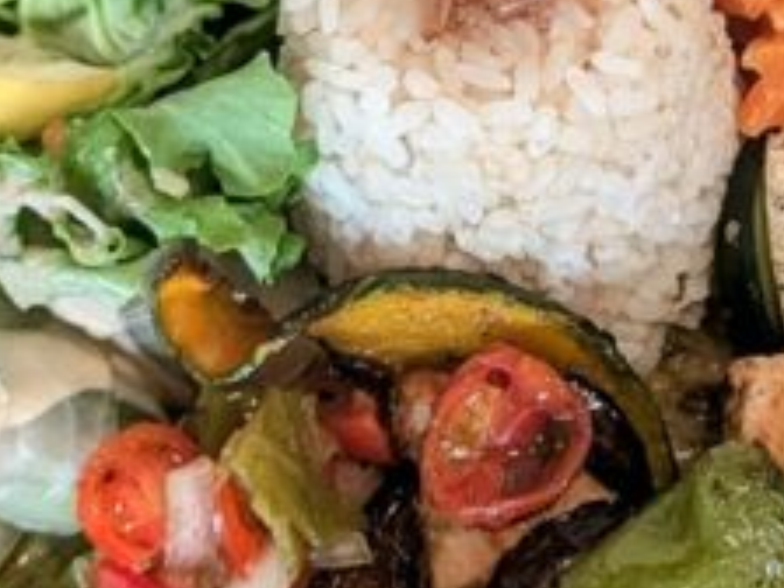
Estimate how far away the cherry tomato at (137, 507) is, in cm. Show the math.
Endpoints: (163, 423), (120, 567)
True size ≈ 2.3 cm
Apparent size = √((163 − 120)² + (567 − 423)²) = 150 px
Focal length ≈ 3740 px
Depth = focal length × true size / apparent size = 3740 × 2.3 / 150 = 57.3 cm
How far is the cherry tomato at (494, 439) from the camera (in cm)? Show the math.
Endpoints: (502, 345), (502, 534)
True size ≈ 2.9 cm
Apparent size = 534 − 345 = 189 px
Depth = focal length × true size / apparent size = 3740 × 2.9 / 189 = 57.4 cm
